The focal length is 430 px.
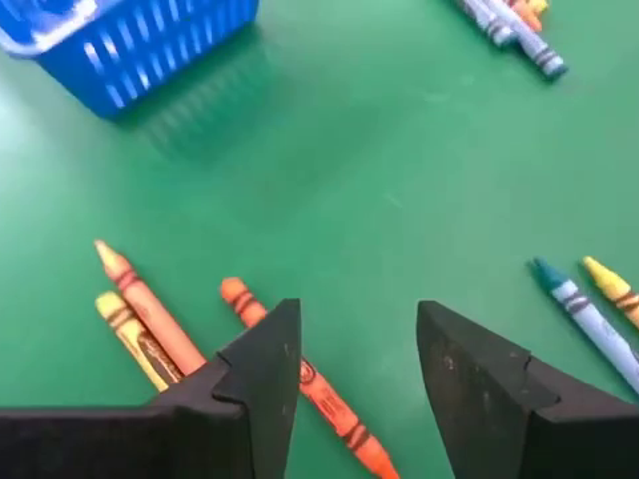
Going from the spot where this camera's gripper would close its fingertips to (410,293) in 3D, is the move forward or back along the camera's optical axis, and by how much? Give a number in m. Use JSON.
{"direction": "forward", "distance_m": 0.058}

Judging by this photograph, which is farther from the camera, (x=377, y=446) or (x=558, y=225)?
(x=558, y=225)

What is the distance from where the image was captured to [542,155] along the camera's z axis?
0.19m

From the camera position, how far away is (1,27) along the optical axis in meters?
0.13

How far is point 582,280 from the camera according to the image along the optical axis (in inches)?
6.74

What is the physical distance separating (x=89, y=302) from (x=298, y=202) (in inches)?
3.51

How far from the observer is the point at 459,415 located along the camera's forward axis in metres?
0.08

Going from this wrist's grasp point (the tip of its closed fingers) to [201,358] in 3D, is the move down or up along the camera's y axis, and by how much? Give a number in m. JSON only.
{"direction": "down", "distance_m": 0.022}

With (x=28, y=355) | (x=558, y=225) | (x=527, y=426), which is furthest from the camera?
(x=558, y=225)

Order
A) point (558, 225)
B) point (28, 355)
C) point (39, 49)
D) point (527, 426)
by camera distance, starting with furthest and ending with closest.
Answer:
point (558, 225) → point (28, 355) → point (39, 49) → point (527, 426)

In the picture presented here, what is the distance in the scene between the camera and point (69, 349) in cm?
15.7

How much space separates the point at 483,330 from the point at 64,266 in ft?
0.51

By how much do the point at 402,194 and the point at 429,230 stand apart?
19 millimetres

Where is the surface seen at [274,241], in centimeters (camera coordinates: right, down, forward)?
(-1.8, 0.1, 17.3)

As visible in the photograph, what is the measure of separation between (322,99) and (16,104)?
137 millimetres

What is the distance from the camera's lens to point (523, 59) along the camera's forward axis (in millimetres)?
208

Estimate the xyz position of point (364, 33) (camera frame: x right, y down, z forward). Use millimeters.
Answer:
(22, -101, 211)

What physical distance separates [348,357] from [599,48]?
0.20 meters

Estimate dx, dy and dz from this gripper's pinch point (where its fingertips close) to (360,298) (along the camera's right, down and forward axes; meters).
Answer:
(0.005, 0.003, 0.057)

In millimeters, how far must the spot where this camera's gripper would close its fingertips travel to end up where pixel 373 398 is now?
59

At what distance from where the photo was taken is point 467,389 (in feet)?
0.25

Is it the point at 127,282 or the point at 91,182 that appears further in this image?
the point at 91,182

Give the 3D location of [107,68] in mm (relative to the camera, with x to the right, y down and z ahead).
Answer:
(-79, -63, 160)

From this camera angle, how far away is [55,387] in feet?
0.50

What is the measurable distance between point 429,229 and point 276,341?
0.373 feet

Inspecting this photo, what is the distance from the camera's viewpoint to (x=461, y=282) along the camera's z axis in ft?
0.56

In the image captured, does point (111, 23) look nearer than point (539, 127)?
Yes
